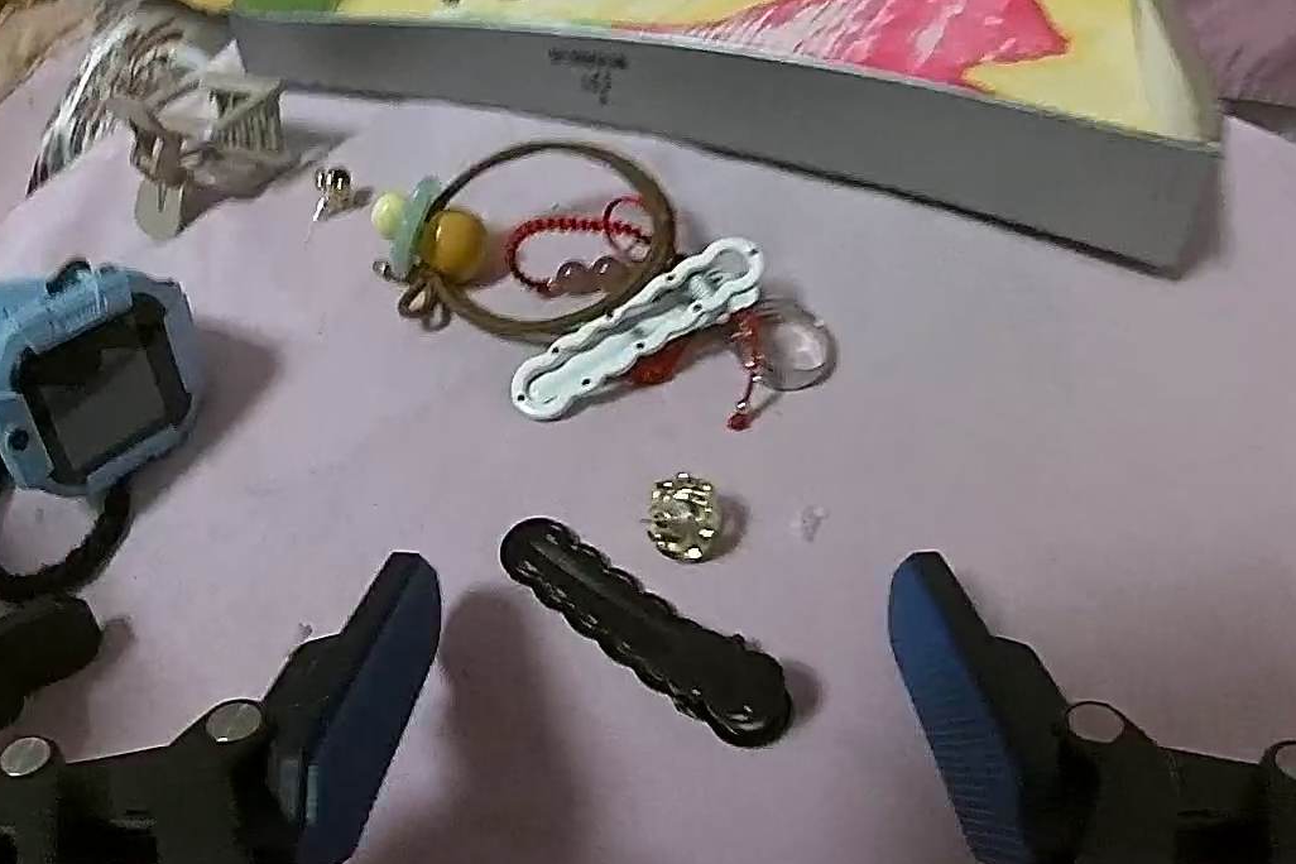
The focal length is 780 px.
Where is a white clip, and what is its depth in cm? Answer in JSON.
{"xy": [718, 281], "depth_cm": 16.0}
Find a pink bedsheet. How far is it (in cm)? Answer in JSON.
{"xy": [1167, 446], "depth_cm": 13.6}
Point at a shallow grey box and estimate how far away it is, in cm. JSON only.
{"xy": [1110, 188], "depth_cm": 15.6}
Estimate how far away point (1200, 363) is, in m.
0.150
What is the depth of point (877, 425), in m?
0.145
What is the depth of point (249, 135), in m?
0.209
